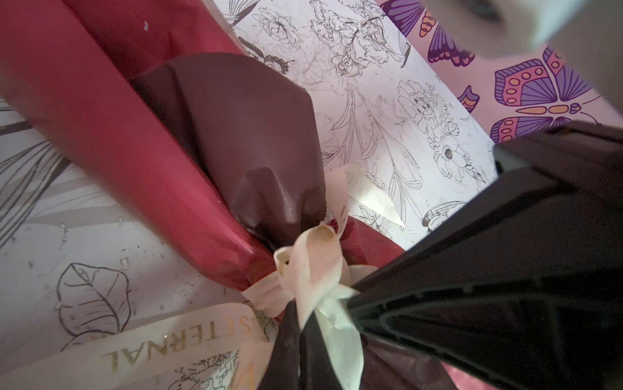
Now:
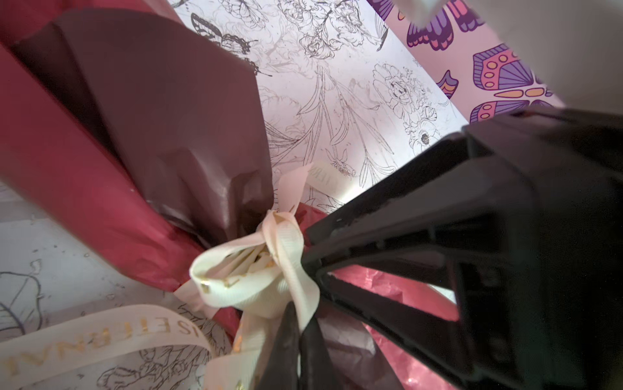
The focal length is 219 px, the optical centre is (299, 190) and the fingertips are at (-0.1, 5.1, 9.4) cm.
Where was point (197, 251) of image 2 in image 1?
[267, 254]
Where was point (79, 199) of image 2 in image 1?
[180, 208]
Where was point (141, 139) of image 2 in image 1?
[232, 160]
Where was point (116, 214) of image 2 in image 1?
[209, 222]
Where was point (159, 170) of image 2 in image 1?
[245, 186]
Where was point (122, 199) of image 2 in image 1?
[212, 210]
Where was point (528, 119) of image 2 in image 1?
[569, 139]
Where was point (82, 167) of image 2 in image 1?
[183, 182]
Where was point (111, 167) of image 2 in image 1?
[205, 183]
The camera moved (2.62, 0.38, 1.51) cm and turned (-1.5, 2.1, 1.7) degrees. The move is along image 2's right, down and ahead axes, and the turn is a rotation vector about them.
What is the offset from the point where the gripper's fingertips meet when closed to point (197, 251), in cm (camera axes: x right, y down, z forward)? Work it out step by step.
In image 1: (267, 254)
Lens distortion: small
Corrected for the turn = (267, 254) rotated by (1.5, -2.1, -1.7) degrees = (261, 249)
Disparity in x = 261 - 197 = 64 px
Pixels from centre = 261 - 299 = -38 px
Depth = (focal length * move right - pixels from centre * move ahead) / disparity = (219 * 2.62 - (-38) * 1.51) / 64 = (573.78 - (-57.38)) / 64 = 631.16 / 64 = 9.9 cm
Right of the camera = (x - centre x) * depth / focal length = (197 - 299) * 9.9 / 219 = -4.6 cm
Down from the camera = (y - centre y) * depth / focal length = (251 - 190) * 9.9 / 219 = 2.8 cm
From the fingertips = (right, down, depth) - fingertips = (-4.6, 2.8, 9.9) - (-0.1, 5.1, 9.4) = (-4.5, -2.3, 0.5) cm
If I closed now, would that point be between the fingertips? no
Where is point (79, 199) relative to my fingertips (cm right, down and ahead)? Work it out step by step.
In image 1: (180, 208)
Lens distortion: small
Corrected for the turn = (180, 208) rotated by (1.5, -2.1, -1.7) degrees = (170, 206)
Disparity in x = 170 - 79 = 91 px
Pixels from centre = 170 - 299 = -129 px
Depth = (focal length * move right - pixels from centre * move ahead) / disparity = (219 * 2.62 - (-129) * 1.51) / 91 = (573.78 - (-194.79)) / 91 = 768.57 / 91 = 8.4 cm
Right of the camera = (x - centre x) * depth / focal length = (79 - 299) * 8.4 / 219 = -8.4 cm
Down from the camera = (y - centre y) * depth / focal length = (199 - 190) * 8.4 / 219 = 0.3 cm
From the fingertips = (right, down, depth) - fingertips = (-8.4, 0.3, 8.4) - (-0.1, 5.1, 9.4) = (-8.3, -4.8, -1.0) cm
If I closed now, would that point be between the fingertips? no
